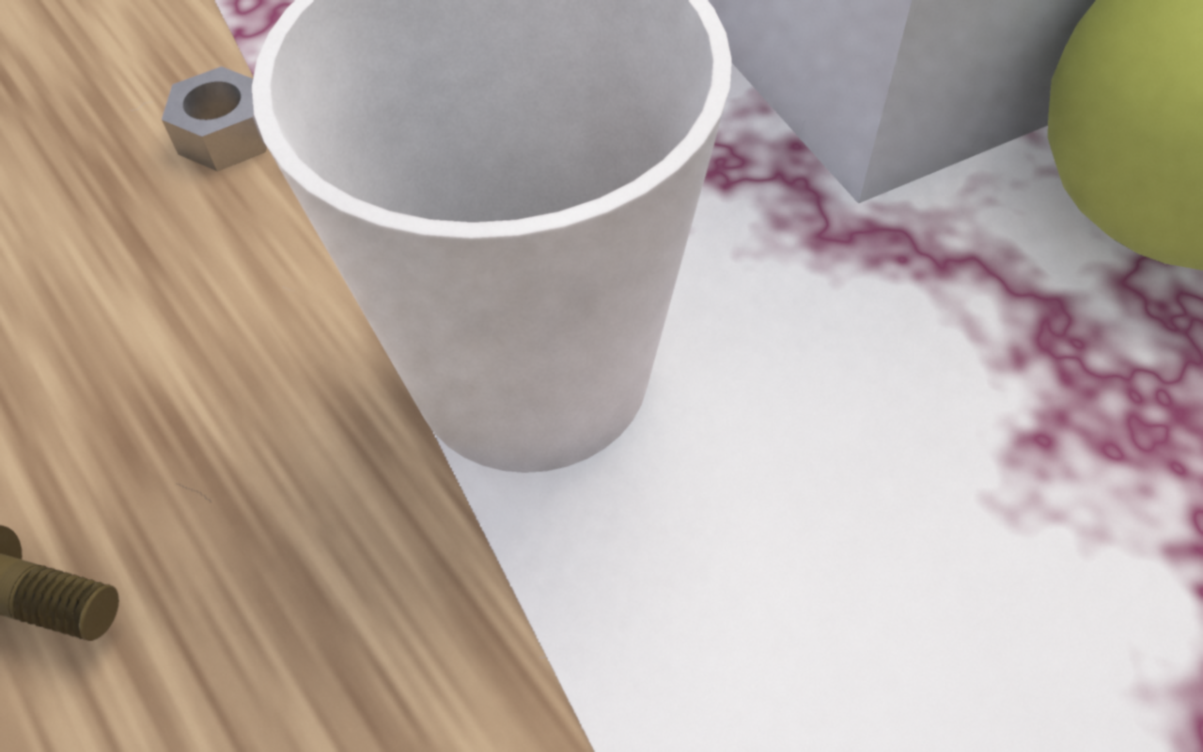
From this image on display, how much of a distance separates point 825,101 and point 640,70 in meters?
0.090

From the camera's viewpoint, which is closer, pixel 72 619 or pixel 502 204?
pixel 72 619

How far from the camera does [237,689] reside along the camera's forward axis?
0.216 metres

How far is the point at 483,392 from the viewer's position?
8.10 inches

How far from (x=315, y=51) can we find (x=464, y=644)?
0.122 metres

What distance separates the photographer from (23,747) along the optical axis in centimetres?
21.0

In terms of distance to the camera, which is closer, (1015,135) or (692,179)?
(692,179)

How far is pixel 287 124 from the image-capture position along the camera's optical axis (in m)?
0.183

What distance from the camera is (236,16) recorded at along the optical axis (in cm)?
34.0

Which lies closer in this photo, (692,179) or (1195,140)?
(692,179)

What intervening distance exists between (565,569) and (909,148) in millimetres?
146

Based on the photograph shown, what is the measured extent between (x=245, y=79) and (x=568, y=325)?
171mm

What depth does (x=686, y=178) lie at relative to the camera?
6.77 inches

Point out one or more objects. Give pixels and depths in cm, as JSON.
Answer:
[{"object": "cup", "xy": [497, 144], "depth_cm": 23.8}]

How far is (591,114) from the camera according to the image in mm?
228

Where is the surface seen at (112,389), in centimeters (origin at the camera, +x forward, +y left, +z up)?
(25.9, 12.1, -0.3)

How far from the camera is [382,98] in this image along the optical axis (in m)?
0.216

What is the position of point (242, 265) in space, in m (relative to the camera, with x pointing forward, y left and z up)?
(0.281, 0.096, 0.030)
